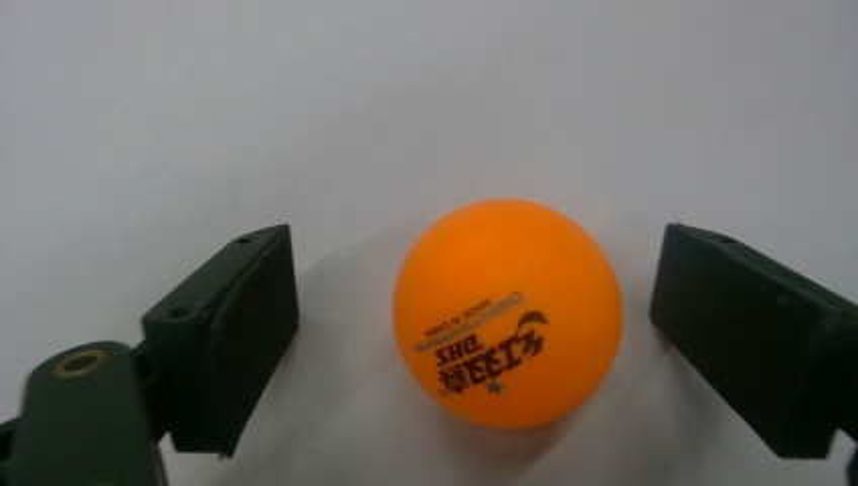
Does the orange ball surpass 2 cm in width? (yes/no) yes
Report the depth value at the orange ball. about 6.2 cm
